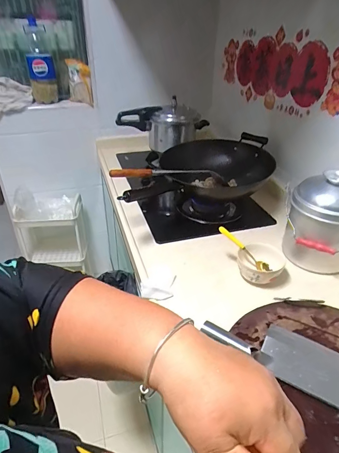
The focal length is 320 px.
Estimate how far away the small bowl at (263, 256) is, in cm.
80.8
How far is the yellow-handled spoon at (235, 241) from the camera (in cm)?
83.2
